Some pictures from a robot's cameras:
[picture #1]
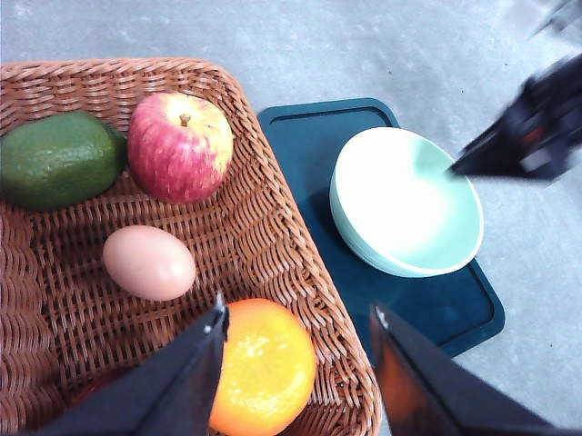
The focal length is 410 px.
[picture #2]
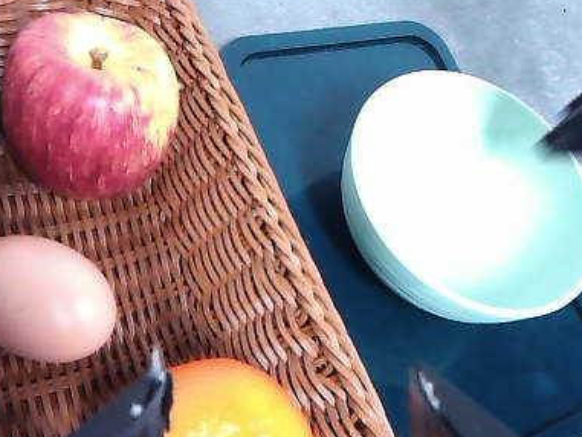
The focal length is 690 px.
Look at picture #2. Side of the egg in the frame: left.
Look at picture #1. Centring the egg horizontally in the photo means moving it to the right.
